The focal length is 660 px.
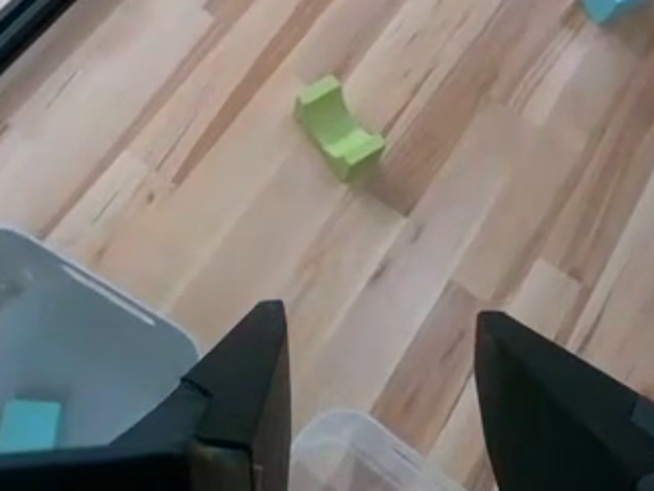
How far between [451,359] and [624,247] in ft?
0.502

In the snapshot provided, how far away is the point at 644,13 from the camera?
519 mm

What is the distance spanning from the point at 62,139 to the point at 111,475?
432 mm

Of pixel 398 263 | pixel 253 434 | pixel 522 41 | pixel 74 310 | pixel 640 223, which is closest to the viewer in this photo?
pixel 253 434

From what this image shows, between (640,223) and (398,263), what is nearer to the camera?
(398,263)

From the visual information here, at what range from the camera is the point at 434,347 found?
420mm

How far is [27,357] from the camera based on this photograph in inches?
15.28

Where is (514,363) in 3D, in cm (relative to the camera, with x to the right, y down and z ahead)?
(2.5, 1.5, 8.6)

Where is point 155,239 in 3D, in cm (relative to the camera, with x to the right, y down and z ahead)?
(-10.7, -0.4, 42.0)

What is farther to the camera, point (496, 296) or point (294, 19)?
point (294, 19)

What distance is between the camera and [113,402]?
387 mm

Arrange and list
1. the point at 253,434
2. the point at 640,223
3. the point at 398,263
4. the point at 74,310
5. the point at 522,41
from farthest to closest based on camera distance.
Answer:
the point at 522,41, the point at 640,223, the point at 398,263, the point at 74,310, the point at 253,434

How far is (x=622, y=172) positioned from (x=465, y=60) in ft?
0.466

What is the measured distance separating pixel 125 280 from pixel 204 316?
0.176 ft

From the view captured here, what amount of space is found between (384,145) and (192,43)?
15.5 cm

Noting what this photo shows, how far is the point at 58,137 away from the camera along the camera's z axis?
431 millimetres

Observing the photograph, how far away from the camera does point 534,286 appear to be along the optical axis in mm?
440

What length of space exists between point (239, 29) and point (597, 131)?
273 millimetres

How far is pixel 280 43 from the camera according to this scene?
0.470m

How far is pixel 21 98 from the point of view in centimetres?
43.5

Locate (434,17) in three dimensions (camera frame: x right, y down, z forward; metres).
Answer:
(0.082, -0.173, 0.493)

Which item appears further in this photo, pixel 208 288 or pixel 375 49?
pixel 375 49

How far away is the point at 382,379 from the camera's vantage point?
41.1 centimetres
